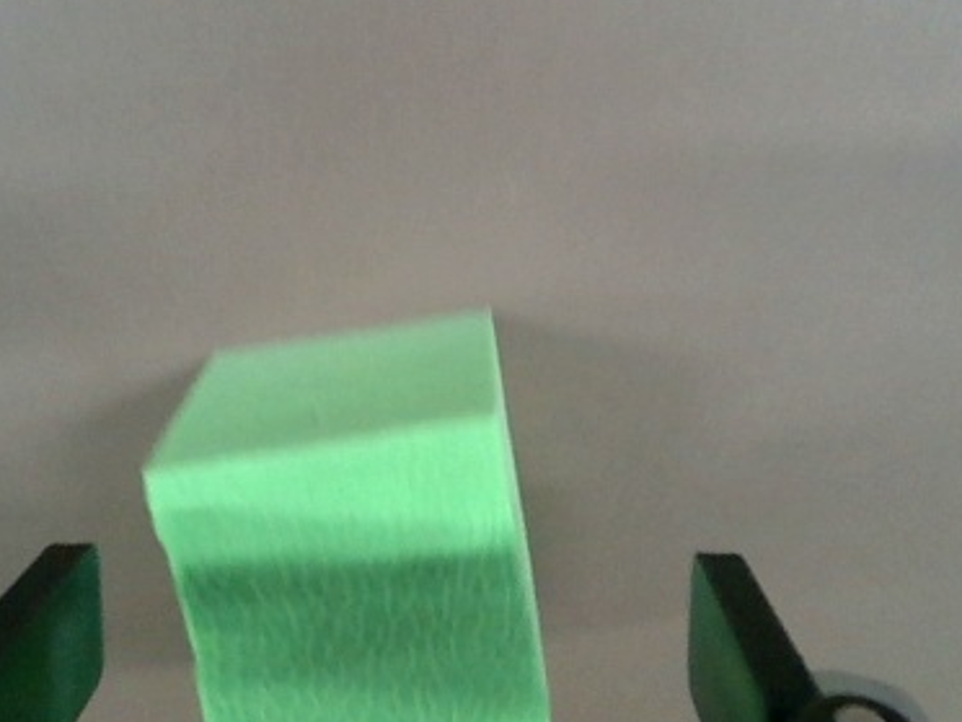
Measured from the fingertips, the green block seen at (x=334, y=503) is 0.02 meters away.
